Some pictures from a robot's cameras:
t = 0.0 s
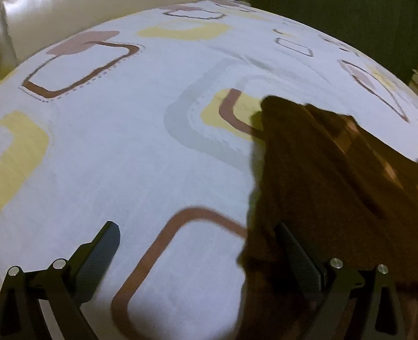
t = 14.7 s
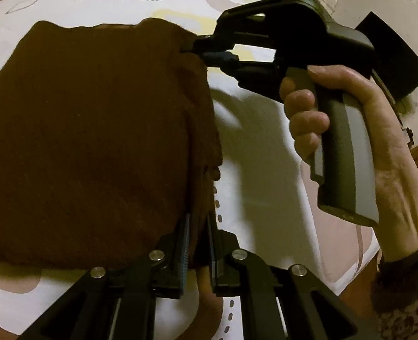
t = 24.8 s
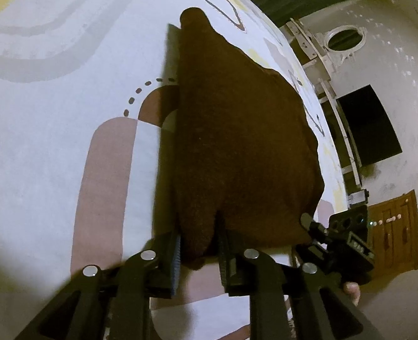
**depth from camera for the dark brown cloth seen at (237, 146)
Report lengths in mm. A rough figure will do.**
131 mm or so.

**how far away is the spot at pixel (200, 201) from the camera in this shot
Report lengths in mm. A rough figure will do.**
I'd say 106 mm.

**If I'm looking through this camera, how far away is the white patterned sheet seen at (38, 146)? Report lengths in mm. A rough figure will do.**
It's about 76 mm away.

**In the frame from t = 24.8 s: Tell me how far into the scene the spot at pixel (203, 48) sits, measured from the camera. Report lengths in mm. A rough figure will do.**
Somewhere near 151 mm.

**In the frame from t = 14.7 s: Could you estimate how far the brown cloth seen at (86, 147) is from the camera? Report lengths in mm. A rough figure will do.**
111 mm.

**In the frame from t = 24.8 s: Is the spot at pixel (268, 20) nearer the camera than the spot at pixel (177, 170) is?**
no

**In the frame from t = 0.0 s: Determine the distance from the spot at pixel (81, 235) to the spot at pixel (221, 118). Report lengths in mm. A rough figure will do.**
Somewhere around 153 mm.

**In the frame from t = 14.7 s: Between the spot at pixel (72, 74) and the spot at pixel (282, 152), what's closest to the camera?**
I'd say the spot at pixel (72, 74).

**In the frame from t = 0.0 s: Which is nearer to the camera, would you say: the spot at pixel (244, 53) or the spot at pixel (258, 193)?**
The nearer one is the spot at pixel (258, 193).

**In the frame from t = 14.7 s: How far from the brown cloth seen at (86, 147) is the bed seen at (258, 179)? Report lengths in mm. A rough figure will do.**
It comes to 149 mm.

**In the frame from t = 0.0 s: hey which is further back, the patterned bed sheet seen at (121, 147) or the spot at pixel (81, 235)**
The patterned bed sheet seen at (121, 147) is the more distant one.

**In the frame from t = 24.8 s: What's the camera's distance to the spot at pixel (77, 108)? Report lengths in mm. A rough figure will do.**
About 98 mm.

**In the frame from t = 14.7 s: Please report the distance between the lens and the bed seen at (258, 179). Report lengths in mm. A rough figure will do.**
Depth: 179 mm.

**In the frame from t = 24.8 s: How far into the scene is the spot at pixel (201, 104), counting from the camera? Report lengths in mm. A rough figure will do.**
It's about 125 mm away.

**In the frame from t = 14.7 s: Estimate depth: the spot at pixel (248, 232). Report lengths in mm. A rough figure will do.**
Somewhere near 153 mm.

